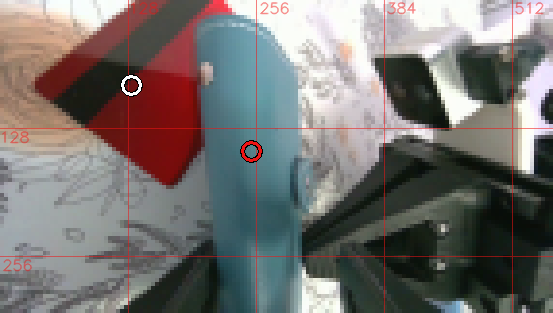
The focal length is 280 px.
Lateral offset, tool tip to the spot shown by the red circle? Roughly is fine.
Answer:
left 1cm
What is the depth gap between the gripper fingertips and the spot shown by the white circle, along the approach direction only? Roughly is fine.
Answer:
3cm
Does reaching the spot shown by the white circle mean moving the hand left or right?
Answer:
left
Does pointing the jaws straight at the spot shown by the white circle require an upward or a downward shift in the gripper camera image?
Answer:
up
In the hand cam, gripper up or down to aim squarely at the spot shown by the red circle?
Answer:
up
